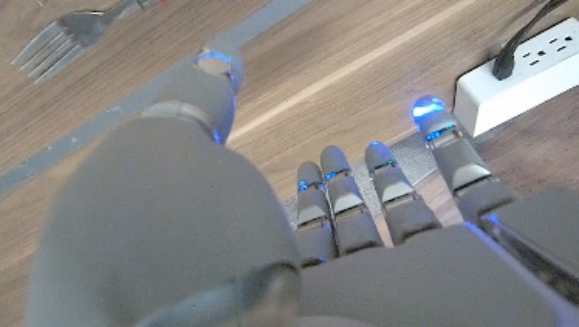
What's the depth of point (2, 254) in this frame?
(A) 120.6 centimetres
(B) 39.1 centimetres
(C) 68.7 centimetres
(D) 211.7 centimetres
B
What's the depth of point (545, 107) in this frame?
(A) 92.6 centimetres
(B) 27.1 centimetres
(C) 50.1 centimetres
C
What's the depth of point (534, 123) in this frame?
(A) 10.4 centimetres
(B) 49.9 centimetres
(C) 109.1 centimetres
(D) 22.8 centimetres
B
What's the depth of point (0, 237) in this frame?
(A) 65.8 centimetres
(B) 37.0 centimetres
B
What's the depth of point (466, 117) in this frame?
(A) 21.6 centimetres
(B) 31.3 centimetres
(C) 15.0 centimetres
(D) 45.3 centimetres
D
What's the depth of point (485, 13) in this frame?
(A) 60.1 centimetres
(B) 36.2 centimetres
B
